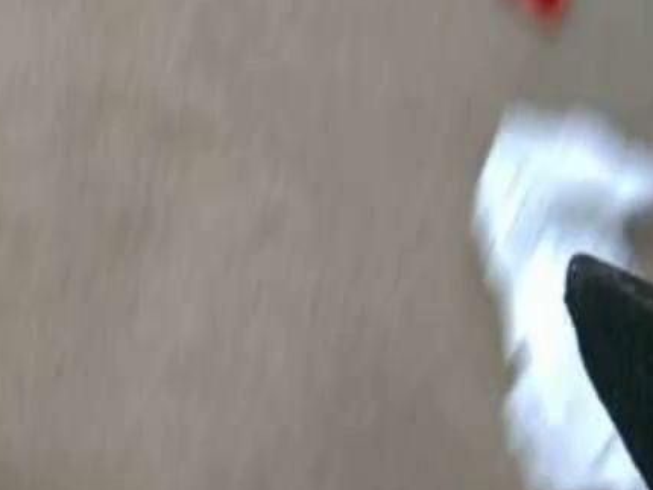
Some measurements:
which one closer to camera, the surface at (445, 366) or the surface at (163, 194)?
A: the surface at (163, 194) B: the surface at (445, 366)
B: the surface at (445, 366)
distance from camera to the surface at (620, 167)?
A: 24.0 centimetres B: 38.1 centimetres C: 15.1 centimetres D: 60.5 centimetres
B: 38.1 centimetres
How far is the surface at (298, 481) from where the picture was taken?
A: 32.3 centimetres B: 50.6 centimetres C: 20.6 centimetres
A: 32.3 centimetres
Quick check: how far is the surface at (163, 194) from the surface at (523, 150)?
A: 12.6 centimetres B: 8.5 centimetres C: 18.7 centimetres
C: 18.7 centimetres
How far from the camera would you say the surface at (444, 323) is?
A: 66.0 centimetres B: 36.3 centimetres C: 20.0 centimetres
B: 36.3 centimetres
